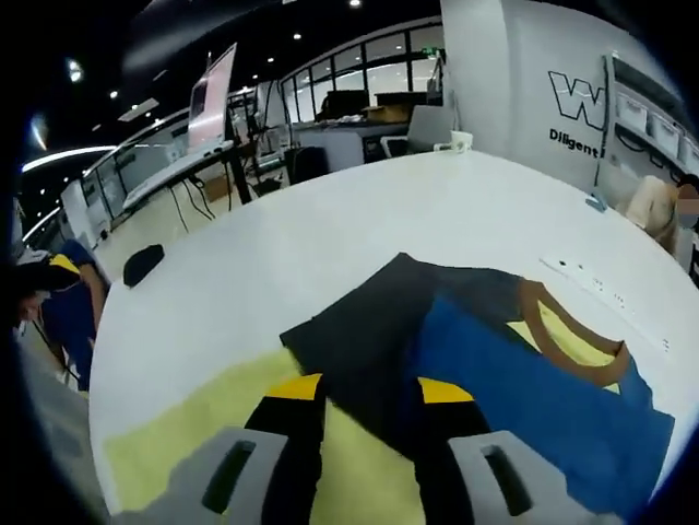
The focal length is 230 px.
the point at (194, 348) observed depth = 6.7in
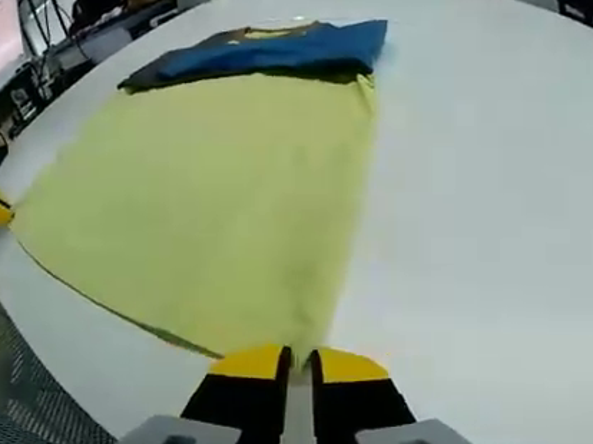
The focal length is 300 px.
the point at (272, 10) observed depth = 21.4in
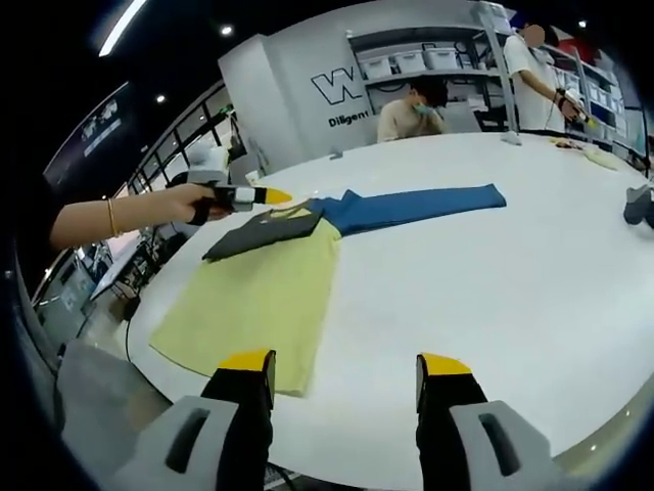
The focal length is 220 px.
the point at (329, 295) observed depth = 10.2in
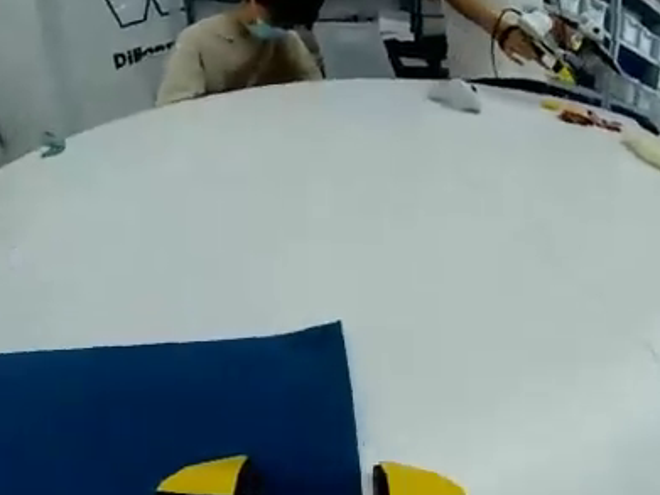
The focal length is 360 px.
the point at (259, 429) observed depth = 5.2in
